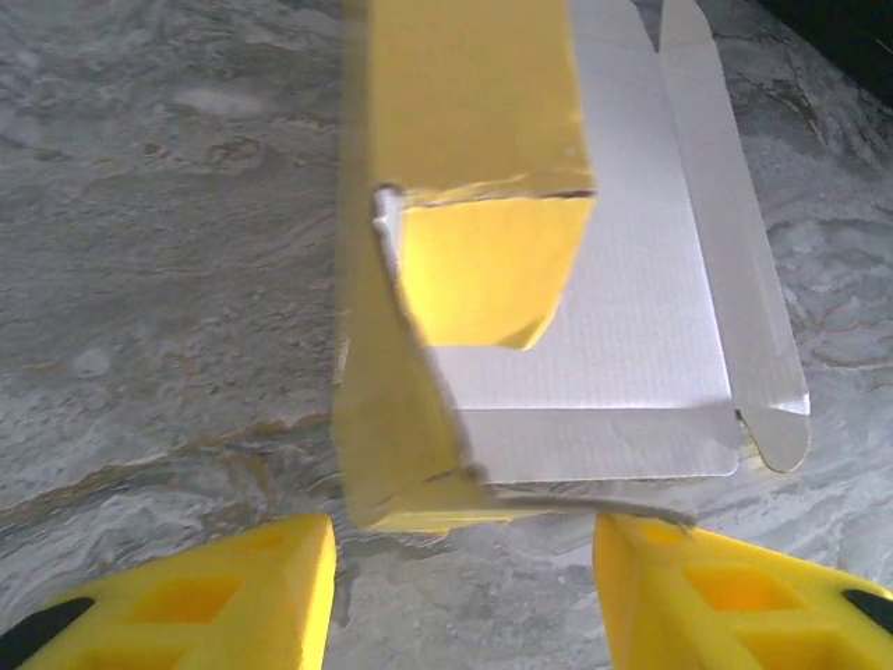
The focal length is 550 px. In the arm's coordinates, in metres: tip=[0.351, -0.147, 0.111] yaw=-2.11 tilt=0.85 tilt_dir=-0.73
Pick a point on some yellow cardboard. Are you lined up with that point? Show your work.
Yellow cardboard: pixel (463, 117)
Spot straight below the gripper: (402, 549)
Gap right in the image ≈ -0.008 m, ignoring height (the point only appears right of the landing spot because of the viewpoint)
Gap up in the image ≈ 0.056 m
Image right, in the arm's axes = (cos(yaw), sin(yaw)) = (cos(-2.11), sin(-2.11)) = (-0.513, -0.858)
Image up, in the arm's axes = (-sin(yaw), cos(yaw)) = (0.858, -0.513)
Move = gap right · image right + gap up · image up = -0.008 · (-0.513, -0.858) + 0.056 · (0.858, -0.513) = (0.052, -0.022) m
Goal = tip + move = (0.351, -0.147) + (0.052, -0.022) = (0.403, -0.169) m
Length of the move = √(0.052² + (-0.022)²) = 0.056 m
Lined up (within 0.02 m)? 0.056 ≥ 0.02, so no
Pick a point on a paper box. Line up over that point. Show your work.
Paper box: pixel (664, 341)
Spot straight below the gripper: (402, 549)
Gap right in the image ≈ 0.106 m
Gap up in the image ≈ 0.081 m
Image right, in the arm's axes = (cos(yaw), sin(yaw)) = (cos(-2.11), sin(-2.11)) = (-0.513, -0.858)
Image up, in the arm's axes = (-sin(yaw), cos(yaw)) = (0.858, -0.513)
Move = gap right · image right + gap up · image up = 0.106 · (-0.513, -0.858) + 0.081 · (0.858, -0.513) = (0.015, -0.133) m
Goal = tip + move = (0.351, -0.147) + (0.015, -0.133) = (0.366, -0.280) m
Length of the move = √(0.015² + (-0.133)²) = 0.134 m
Lined up to begin with (within 0.02 m)? 0.134 ≥ 0.02, so no
